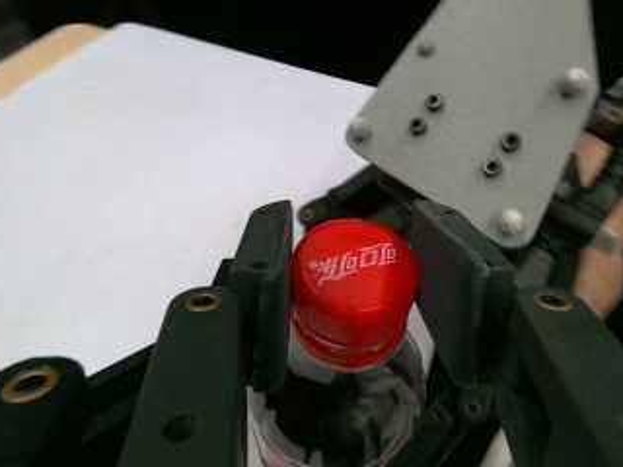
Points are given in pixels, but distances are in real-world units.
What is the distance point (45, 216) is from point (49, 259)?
0.047 metres

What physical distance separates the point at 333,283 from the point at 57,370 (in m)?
0.053

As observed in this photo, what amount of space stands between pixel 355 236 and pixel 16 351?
298mm

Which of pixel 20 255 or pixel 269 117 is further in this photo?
pixel 269 117

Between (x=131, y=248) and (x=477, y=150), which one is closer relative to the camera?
(x=477, y=150)

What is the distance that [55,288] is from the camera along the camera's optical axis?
0.325m

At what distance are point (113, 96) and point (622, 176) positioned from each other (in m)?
0.479

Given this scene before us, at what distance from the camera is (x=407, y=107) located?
0.129 m

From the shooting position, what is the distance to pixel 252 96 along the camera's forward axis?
485 mm

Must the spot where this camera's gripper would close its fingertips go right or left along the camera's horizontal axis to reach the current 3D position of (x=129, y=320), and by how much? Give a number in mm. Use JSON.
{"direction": "left", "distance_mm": 146}

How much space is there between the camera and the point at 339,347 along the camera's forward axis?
0.096 metres

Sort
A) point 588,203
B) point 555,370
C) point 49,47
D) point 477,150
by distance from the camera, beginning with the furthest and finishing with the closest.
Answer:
point 49,47, point 588,203, point 477,150, point 555,370

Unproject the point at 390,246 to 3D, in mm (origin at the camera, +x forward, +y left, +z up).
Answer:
(100, -19, -3)

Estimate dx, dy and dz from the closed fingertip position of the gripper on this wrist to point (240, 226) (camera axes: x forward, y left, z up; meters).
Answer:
(0.257, 0.074, 0.013)

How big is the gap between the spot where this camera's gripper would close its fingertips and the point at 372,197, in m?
0.069

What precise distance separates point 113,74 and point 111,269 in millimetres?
275

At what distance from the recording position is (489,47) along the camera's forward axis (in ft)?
0.417

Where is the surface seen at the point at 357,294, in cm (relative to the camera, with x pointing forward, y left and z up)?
(9.2, -1.0, -1.3)

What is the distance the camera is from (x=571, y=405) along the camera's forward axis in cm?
5.3

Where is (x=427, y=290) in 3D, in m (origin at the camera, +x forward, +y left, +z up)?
(0.099, -0.027, -0.014)

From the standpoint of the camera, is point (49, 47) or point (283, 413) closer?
point (283, 413)

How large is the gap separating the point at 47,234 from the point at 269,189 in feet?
0.622

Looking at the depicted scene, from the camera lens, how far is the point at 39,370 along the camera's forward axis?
0.062m

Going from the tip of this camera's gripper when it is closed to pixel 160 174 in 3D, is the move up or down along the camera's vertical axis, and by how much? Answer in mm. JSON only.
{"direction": "up", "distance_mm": 64}

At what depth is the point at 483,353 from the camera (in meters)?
0.082

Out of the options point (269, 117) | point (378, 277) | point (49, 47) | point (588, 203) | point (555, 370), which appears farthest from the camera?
point (49, 47)

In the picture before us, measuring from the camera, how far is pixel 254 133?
445mm
